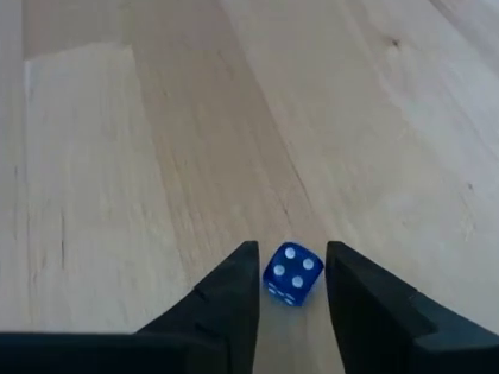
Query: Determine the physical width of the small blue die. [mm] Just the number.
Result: 14
